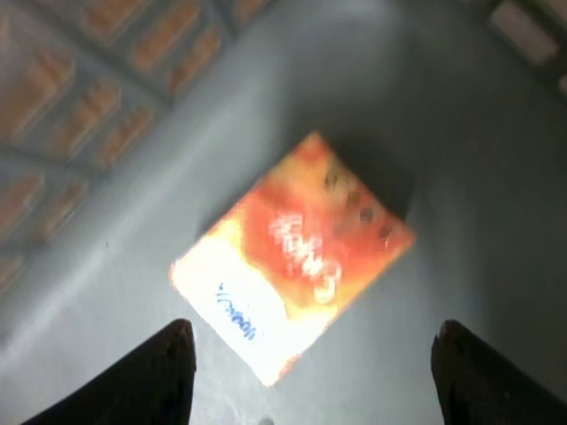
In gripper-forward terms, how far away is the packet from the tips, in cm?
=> 4.9cm.
